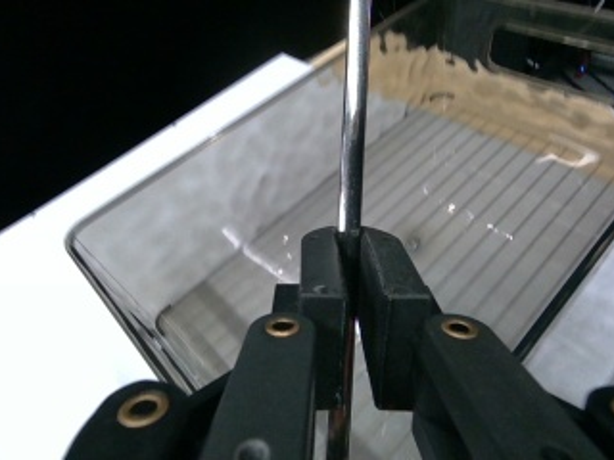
Depth-wise, which is further back, the thin metal rod at (355, 115) or the spot at (382, 380)?
thin metal rod at (355, 115)

Depth-wise, which is further back, the spot at (384, 403) or the spot at (329, 190)?
spot at (329, 190)

Depth-wise, which is further back, the spot at (572, 154) or the spot at (446, 301)?
spot at (572, 154)

Depth-wise, which is further back, the spot at (71, 305) or the spot at (388, 367)?
spot at (71, 305)

